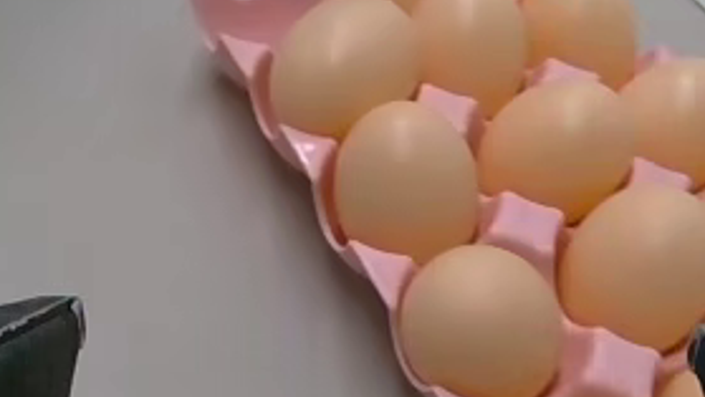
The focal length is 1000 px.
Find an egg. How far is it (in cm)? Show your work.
Pixel: (478, 319)
Endpoints: (404, 299), (558, 346)
Span in the image = sqrt((558 - 404)^2 + (346 - 299)^2) = 161 px
Actual span: about 3.8 cm
Depth = focal length * actual span / span in the image = 1000 * 3.8 / 161 = 23.6 cm
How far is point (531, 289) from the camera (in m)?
0.23
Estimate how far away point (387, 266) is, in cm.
24.9
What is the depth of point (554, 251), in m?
0.26
